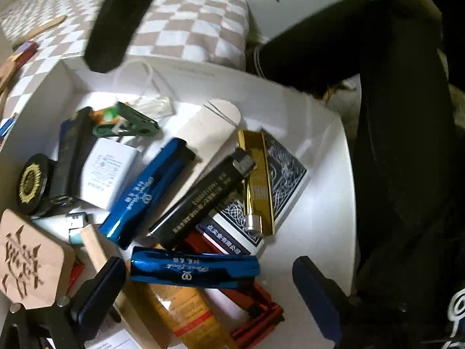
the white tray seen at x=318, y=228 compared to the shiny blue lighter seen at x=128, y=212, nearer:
the shiny blue lighter
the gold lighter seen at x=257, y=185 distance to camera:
5.1 in
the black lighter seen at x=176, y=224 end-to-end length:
3.0 in
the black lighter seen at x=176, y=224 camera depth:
4.5 in
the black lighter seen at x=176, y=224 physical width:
0.7 in
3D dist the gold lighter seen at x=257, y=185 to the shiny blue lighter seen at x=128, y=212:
3.2 in
